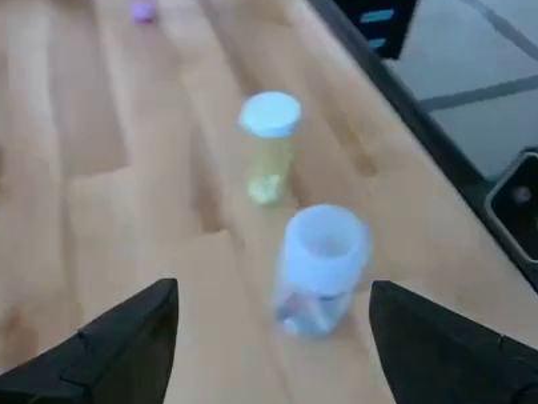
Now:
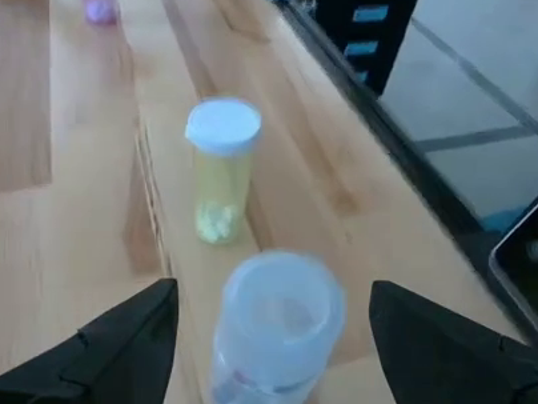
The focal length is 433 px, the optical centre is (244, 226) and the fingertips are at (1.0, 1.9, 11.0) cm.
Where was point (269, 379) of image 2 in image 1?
[316, 291]
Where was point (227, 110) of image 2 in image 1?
[272, 100]
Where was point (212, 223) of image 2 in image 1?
[263, 189]
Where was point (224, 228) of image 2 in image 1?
[272, 193]
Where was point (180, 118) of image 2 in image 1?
[226, 102]
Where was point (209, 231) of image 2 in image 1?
[261, 195]
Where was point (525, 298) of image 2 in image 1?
[510, 233]
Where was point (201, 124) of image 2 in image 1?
[252, 113]
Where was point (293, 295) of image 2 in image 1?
[333, 234]
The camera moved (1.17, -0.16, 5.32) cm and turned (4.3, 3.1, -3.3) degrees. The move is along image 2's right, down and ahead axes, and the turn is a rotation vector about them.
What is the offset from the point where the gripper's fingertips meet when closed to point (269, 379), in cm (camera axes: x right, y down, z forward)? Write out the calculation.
Same point in image 1: (316, 291)
Lens distortion: small
Without the rotation = (316, 291) rotated by (-4.3, -3.1, 3.3) degrees = (288, 327)
Parallax in y = 327 - 379 = -52 px
Pixels from centre = 327 - 226 = 101 px
Depth = (focal length * move down - pixels from centre * move ahead) / parallax = (433 * (-0.16) - 101 * 5.32) / (-52) = (-69.28 - 537.32) / (-52) = -606.6 / (-52) = 11.7 cm
Right of the camera = (x - centre x) * depth / focal length = (269 - 244) * 11.7 / 433 = 0.7 cm
Down from the camera = (y - centre y) * depth / focal length = (379 - 226) * 11.7 / 433 = 4.1 cm
Offset = (right, down, depth) - fingertips = (0.7, 4.1, 11.7) - (1.0, 1.9, 11.0) = (-0.3, 2.2, 0.7) cm
Is that point where the fingertips would close? no
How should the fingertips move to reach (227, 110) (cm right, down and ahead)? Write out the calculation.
Same point in image 1: (272, 100)
Lens distortion: small
Without the rotation = (272, 100) rotated by (-4.3, -3.1, 3.3) degrees = (254, 136)
Parallax in x = 254 - 227 = 27 px
Pixels from centre = 254 - 244 = 10 px
Depth = (focal length * move right - pixels from centre * move ahead) / parallax = (433 * 1.17 - 10 * 5.32) / 27 = (506.61 - 53.2) / 27 = 453.41 / 27 = 16.8 cm
Right of the camera = (x - centre x) * depth / focal length = (227 - 244) * 16.8 / 433 = -0.7 cm
Down from the camera = (y - centre y) * depth / focal length = (110 - 226) * 16.8 / 433 = -4.5 cm
Offset = (right, down, depth) - fingertips = (-0.7, -4.5, 16.8) - (1.0, 1.9, 11.0) = (-1.7, -6.4, 5.8) cm
Is that point where the fingertips would close? no
